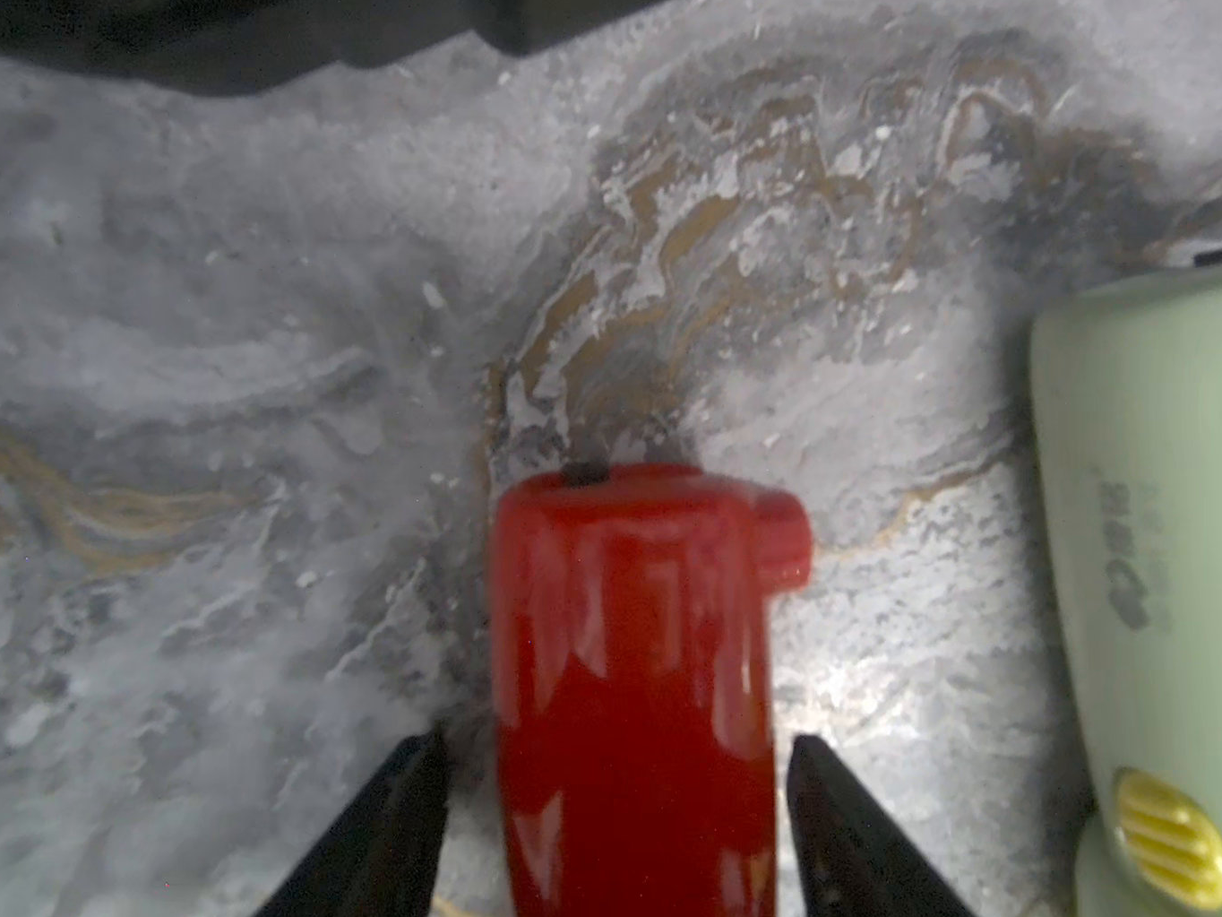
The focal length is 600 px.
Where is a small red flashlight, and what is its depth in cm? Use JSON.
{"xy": [634, 670], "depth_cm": 6.7}
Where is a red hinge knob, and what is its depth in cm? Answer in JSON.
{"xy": [778, 549], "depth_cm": 7.3}
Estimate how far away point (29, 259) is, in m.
0.08
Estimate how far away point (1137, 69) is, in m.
0.10
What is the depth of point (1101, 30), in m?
0.10
